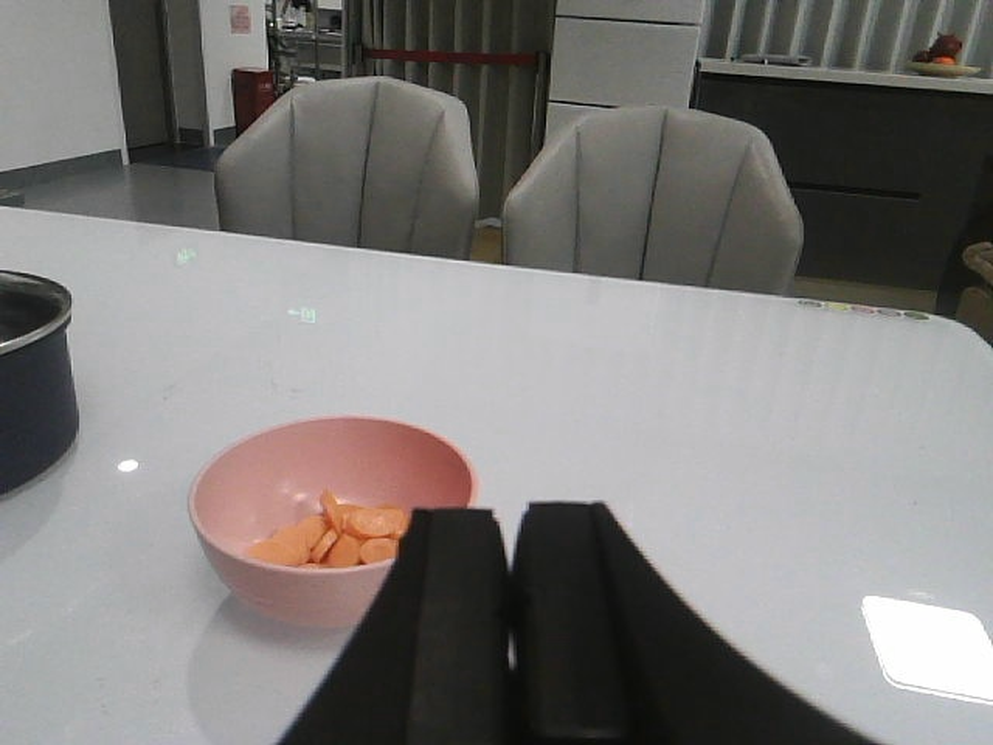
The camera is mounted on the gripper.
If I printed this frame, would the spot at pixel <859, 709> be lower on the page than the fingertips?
Yes.
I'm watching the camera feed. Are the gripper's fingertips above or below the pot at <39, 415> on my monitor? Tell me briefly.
In the photo, the gripper's fingertips are below the pot at <39, 415>.
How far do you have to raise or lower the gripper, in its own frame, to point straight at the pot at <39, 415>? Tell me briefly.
It's 11.9 cm down in the gripper's frame.
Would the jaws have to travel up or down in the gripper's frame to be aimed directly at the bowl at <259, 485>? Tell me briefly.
Move the gripper down.
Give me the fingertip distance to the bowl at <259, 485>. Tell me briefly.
approx 32.4 cm
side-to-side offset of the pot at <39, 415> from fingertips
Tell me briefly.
For the pot: 26.8 cm left.
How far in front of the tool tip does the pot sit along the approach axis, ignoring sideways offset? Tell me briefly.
30.7 cm.
